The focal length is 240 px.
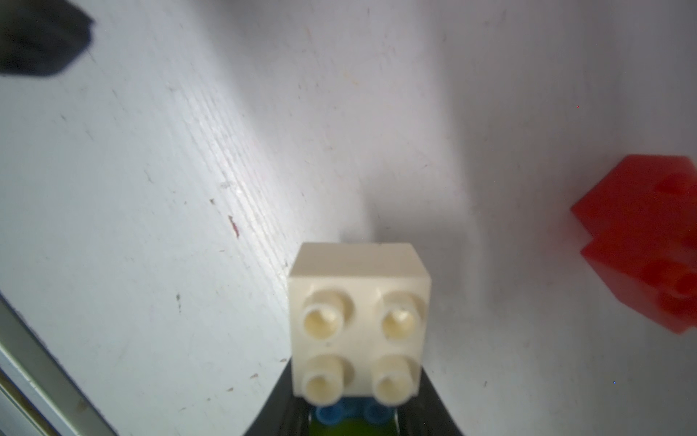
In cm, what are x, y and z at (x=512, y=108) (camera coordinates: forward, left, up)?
(9.2, -6.2, 3.8)

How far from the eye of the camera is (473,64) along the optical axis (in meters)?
0.09

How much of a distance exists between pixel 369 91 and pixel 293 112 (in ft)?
0.10

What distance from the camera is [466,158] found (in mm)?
97

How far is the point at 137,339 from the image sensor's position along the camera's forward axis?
0.12 m

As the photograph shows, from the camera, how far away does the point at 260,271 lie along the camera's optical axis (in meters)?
0.11

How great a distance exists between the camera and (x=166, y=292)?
113mm

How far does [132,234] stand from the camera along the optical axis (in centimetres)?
10.5

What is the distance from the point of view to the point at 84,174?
0.10 metres

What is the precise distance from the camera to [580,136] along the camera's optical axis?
0.312ft

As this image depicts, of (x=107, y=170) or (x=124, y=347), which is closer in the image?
(x=107, y=170)

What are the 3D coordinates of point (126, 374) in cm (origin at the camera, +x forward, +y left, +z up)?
(12.4, 11.3, -7.5)

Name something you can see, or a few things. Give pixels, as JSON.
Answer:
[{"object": "cream-white brick", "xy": [358, 321]}, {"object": "lime-green brick", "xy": [351, 430]}]

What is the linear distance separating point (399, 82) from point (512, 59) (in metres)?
0.04

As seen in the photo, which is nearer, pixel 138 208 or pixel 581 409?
pixel 138 208

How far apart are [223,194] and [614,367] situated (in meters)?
0.21

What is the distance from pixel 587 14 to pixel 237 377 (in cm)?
20.5
